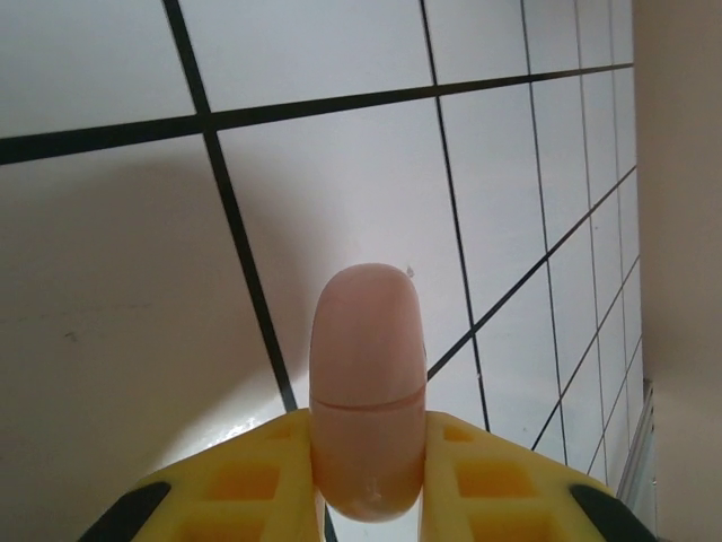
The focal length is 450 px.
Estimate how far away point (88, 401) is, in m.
0.081
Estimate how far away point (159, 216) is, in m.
0.090
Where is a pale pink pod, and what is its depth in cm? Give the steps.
Position in the image: (366, 373)
Edges: (309, 392), (424, 392)
Size in pixels = 424 − 309 = 115 px
True size ≈ 2.0 cm
Distance from the camera = focal length × true size ÷ size in pixels = 450 × 2.0 ÷ 115 = 7.8 cm
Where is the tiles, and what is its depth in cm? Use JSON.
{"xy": [339, 169], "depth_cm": 12.9}
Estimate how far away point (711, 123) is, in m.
0.469
